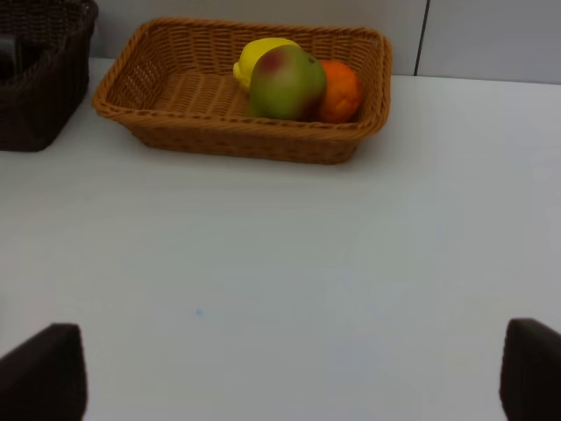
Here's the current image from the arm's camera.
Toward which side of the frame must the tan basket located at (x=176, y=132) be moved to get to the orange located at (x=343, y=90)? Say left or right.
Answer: right
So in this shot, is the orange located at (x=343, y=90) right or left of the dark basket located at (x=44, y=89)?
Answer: right
